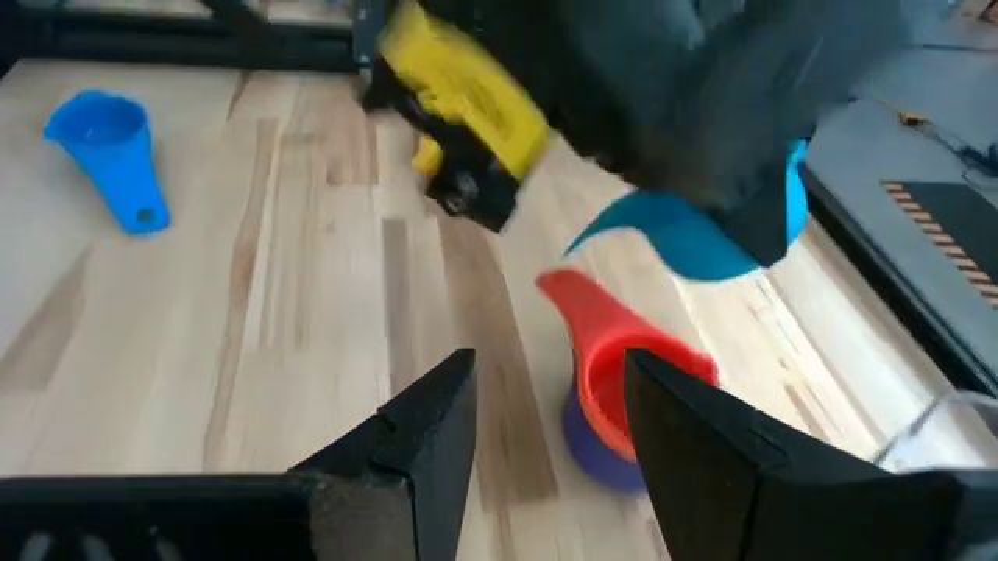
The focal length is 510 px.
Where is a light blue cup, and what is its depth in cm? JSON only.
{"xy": [99, 125], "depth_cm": 38.4}
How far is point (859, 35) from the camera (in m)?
0.092
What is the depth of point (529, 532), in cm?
26.5
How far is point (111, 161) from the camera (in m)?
0.353
